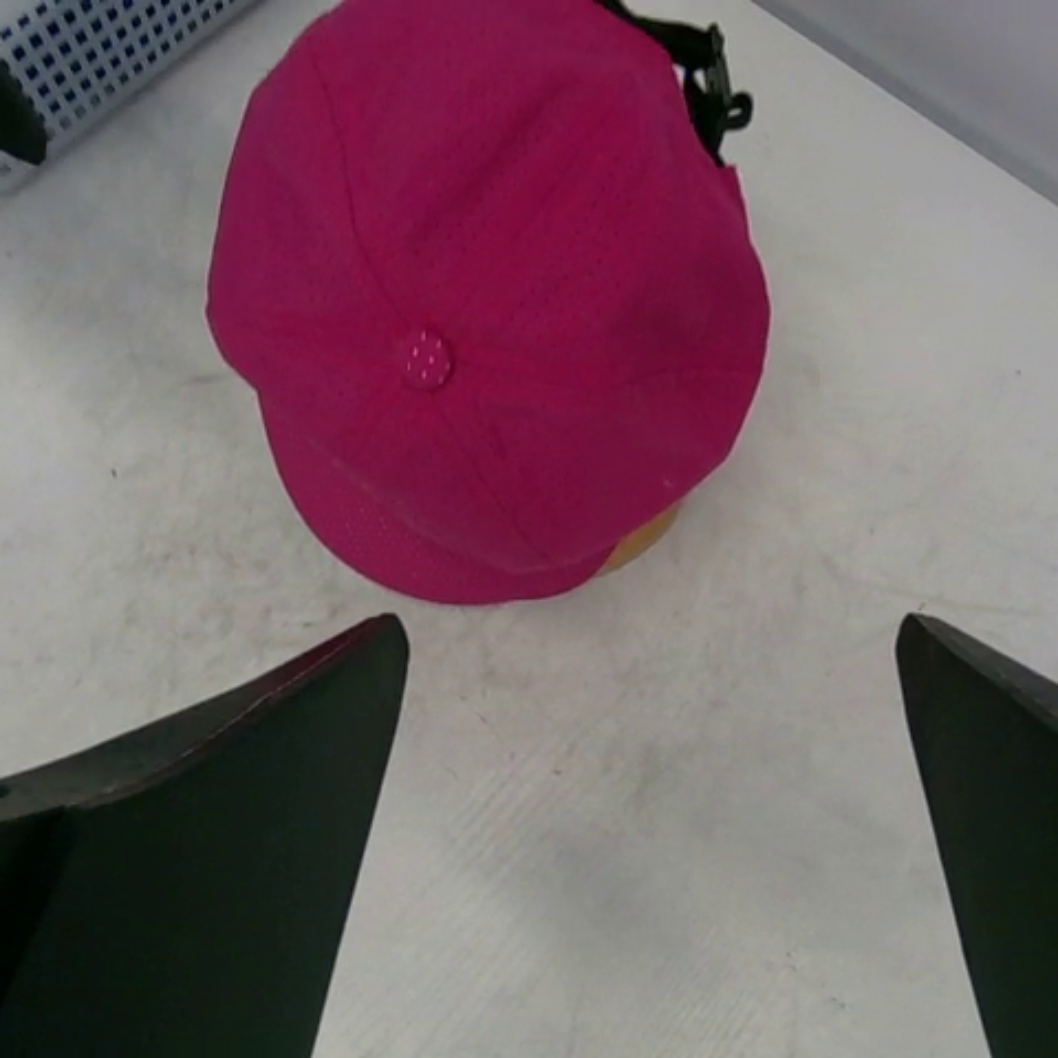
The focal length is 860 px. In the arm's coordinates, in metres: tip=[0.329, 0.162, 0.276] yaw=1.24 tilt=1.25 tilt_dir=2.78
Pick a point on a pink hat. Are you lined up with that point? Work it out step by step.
Pink hat: at (490, 309)
Spot straight below the gripper: (621, 782)
Gap right in the picture ≈ -0.039 m
Gap up in the picture ≈ 0.098 m
Picture right, in the arm's axes = (cos(yaw), sin(yaw)) = (cos(1.24), sin(1.24)) = (0.325, 0.946)
Picture up, in the arm's axes = (-sin(yaw), cos(yaw)) = (-0.946, 0.325)
Move = gap right × picture right + gap up × picture up = -0.039 × (0.325, 0.946) + 0.098 × (-0.946, 0.325) = (-0.105, -0.005) m
New position = tip + move = (0.329, 0.162) + (-0.105, -0.005) = (0.224, 0.157) m
Length of the move = √((-0.105)² + (-0.005)²) = 0.105 m
Lined up (within 0.02 m)? 0.105 ≥ 0.02, so no
